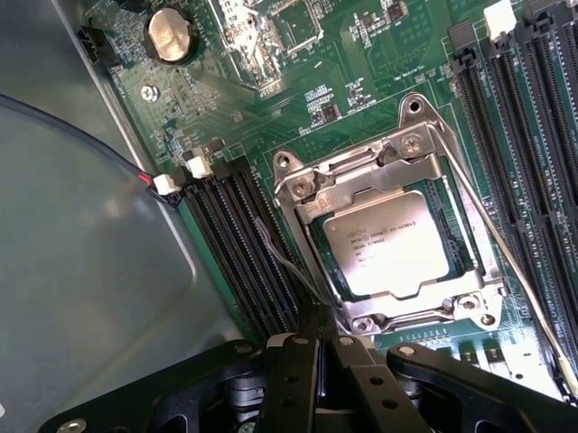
What is the true 3D distance from the point at (101, 244) to the point at (513, 144), in mm?
about 159 millimeters
What is the distance between the point at (477, 32) and the point at (391, 120), measured point to point, in mm?
about 39 millimeters
Estimate how far from the lens the point at (118, 331) is. Measure in mm.
about 135 millimeters
Which is further off, the point at (187, 131) or the point at (391, 120)?
the point at (187, 131)
Is the camera more than 160 millimeters away from the point at (477, 32)? Write 1 for yes and 0 for no.
0
How far is the point at (513, 144) from me, looking through this camera, in mm?
about 125 millimeters
